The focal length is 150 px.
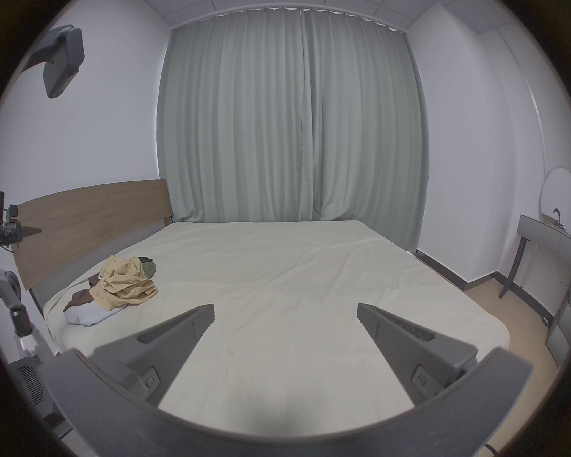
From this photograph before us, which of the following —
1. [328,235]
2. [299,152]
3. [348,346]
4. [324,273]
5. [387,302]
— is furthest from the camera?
[299,152]

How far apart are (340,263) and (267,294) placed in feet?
1.26

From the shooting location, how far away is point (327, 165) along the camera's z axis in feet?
4.31

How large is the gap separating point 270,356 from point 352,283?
1.302 ft

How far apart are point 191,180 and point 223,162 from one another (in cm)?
37.9

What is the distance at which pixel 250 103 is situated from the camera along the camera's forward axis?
114.5 centimetres

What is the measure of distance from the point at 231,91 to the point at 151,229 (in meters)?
1.49

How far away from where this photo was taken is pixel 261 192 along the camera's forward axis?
1.43 m

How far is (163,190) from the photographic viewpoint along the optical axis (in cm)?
129.2

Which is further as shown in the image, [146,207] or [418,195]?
[418,195]

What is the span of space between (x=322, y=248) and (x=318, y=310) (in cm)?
47.2

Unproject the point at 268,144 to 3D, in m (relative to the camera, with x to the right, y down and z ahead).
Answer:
(-0.149, -0.757, 1.274)

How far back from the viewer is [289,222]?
1423mm

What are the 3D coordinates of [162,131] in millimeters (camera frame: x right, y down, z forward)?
(-1237, -981, 1131)

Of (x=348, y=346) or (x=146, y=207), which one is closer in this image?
(x=348, y=346)

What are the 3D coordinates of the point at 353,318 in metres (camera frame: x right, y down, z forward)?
(0.200, 0.261, 0.391)

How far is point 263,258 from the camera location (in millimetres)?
770

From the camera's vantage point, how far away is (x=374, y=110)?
1099mm

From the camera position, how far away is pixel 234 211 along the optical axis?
58.46 inches

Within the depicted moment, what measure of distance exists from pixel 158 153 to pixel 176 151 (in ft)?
0.75

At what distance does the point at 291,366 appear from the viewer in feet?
0.90

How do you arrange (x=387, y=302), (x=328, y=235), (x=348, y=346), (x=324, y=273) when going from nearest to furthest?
1. (x=348, y=346)
2. (x=387, y=302)
3. (x=324, y=273)
4. (x=328, y=235)

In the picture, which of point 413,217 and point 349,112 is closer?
point 349,112
